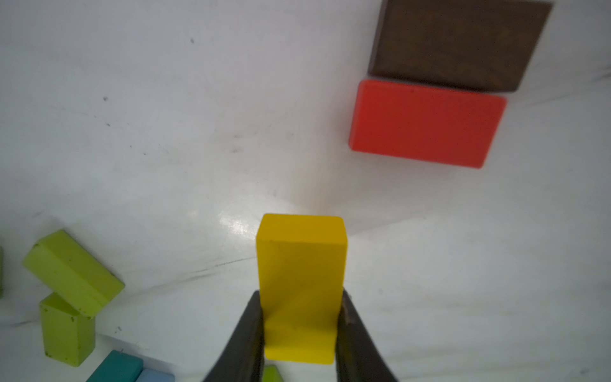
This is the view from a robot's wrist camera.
- nearer the camera? the point at (136, 278) or the yellow block near (301, 281)
a: the yellow block near (301, 281) b: the point at (136, 278)
- a
- For this photo, is the point at (256, 307) or the point at (309, 150) closer to the camera?
a: the point at (256, 307) b: the point at (309, 150)
- a
- Please determine how far apart the yellow block near (301, 281) and the point at (413, 171) are.
a: 2 in b: 3 in c: 1 in d: 6 in
- b
- Tell me how far into the scene the red block near (426, 123) sits, measured from the camera.
a: 4 in b: 6 in c: 9 in d: 14 in
- a
- Determine the distance from the red block near (426, 123) to the point at (136, 278).
a: 8 in b: 5 in c: 2 in d: 3 in
- a
- Now determine: the point at (413, 171) or the point at (520, 38), which is farther from the camera?
a: the point at (520, 38) b: the point at (413, 171)
- b
- Report the depth value at the point at (434, 138).
a: 3 in b: 4 in c: 2 in d: 1 in
- b
- Checking: how far is the point at (48, 202) from my camera right now?
a: 4 in b: 8 in c: 6 in d: 12 in
- c
